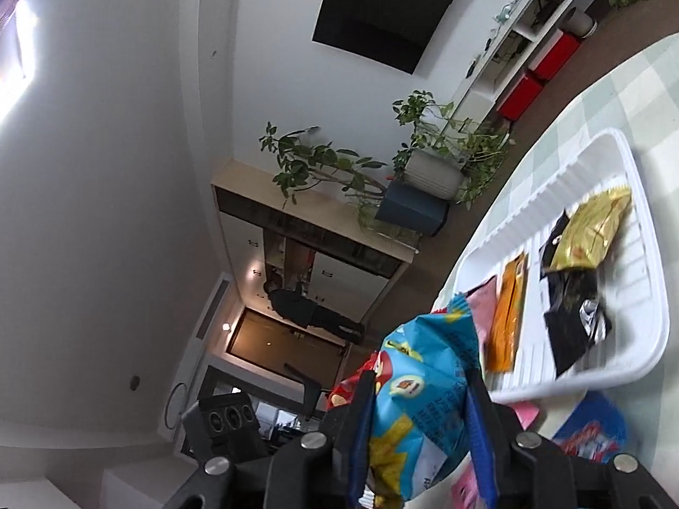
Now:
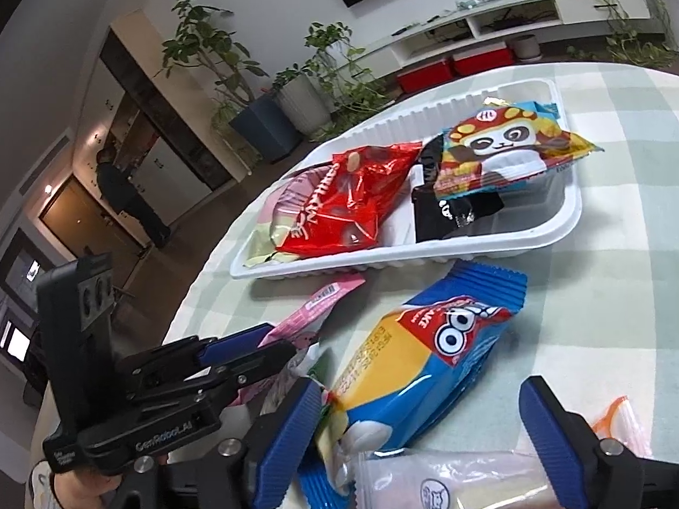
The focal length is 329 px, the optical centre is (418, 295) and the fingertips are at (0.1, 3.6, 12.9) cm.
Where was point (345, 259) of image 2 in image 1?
[510, 396]
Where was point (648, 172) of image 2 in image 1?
out of view
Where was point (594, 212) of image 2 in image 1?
out of view
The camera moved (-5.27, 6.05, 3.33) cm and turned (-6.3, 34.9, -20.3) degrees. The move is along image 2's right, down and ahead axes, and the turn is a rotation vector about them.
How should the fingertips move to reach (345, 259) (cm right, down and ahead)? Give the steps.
In image 1: (510, 396)
Lens distortion: too large to triangulate
Estimated depth: about 18.3 cm
Right of the camera = (x - centre x) * depth / focal length = (345 - 418) * 18.3 / 329 = -4.1 cm
Down from the camera = (y - centre y) * depth / focal length = (259 - 295) * 18.3 / 329 = -2.0 cm
Offset = (right, down, depth) - fingertips = (-4.1, -2.0, 18.3) - (0.1, 3.6, 12.9) = (-4.2, -5.6, 5.4) cm
Between the fingers? no
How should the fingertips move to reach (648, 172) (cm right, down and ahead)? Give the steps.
In image 1: out of view, so can't triangulate
Estimated depth: about 15.6 cm
Right of the camera: about 14.2 cm
Down from the camera: about -7.6 cm
Offset = (right, down, depth) - fingertips = (14.2, -7.6, 15.6) - (0.1, 3.6, 12.9) = (14.1, -11.2, 2.7) cm
Between the fingers? no
